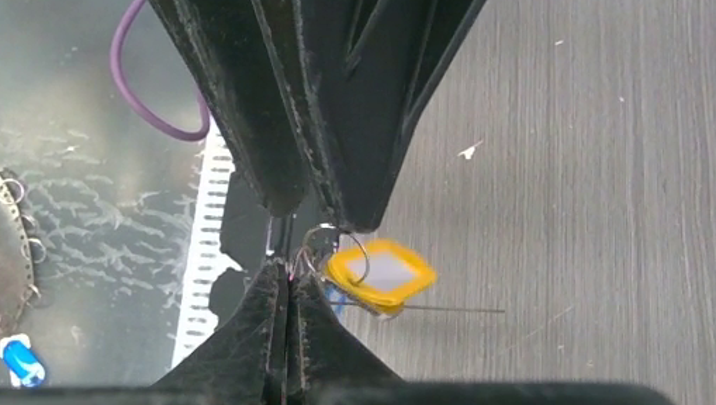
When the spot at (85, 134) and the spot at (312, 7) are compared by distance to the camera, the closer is the spot at (312, 7).
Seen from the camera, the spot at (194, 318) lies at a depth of 50 cm.
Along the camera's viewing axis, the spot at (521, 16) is 54 cm out.
